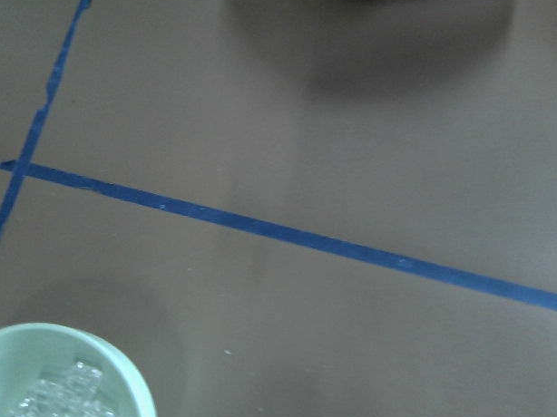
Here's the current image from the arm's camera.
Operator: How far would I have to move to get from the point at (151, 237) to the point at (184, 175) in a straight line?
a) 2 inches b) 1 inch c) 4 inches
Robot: a
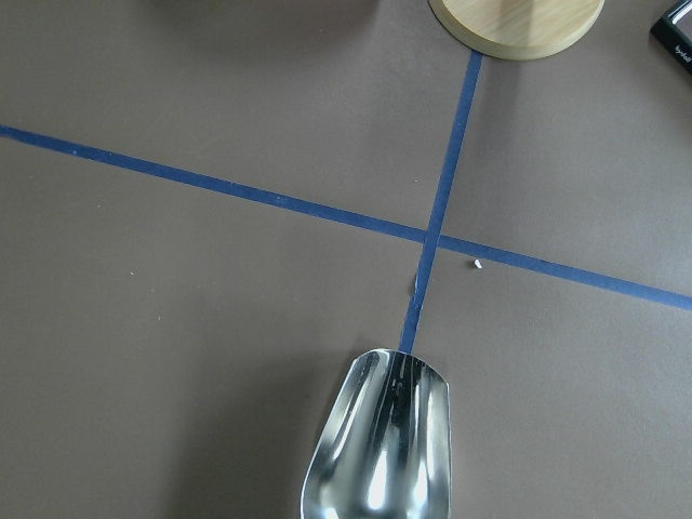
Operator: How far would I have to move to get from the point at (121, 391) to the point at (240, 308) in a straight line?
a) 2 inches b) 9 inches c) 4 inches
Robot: c
